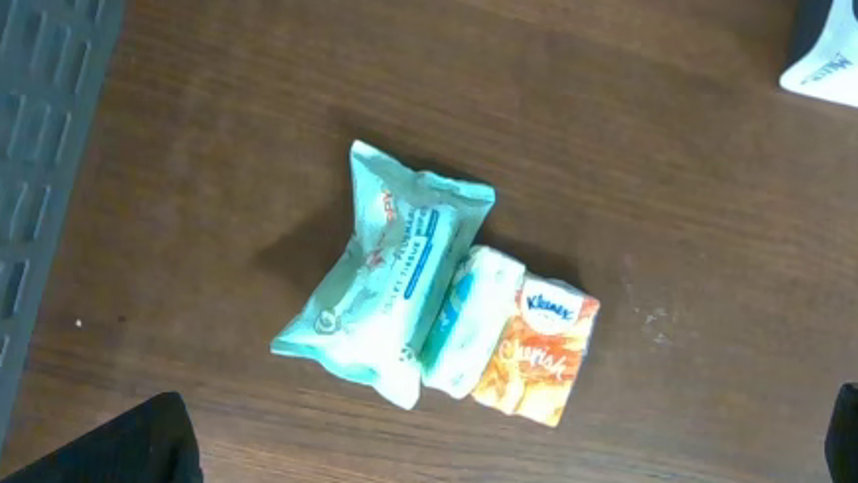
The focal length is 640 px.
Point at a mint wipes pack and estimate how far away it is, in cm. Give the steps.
Pixel: (359, 328)
Opposite edges: (342, 376), (425, 172)
Size in pixels = sqrt((425 - 342)^2 + (376 - 172)^2) = 220 px
Physical size ≈ 11.7 cm
Distance = focal length * physical size / size in pixels = 640 * 11.7 / 220 = 34.0 cm
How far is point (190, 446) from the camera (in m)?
0.096
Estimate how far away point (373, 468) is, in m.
0.360
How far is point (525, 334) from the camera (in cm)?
34.7
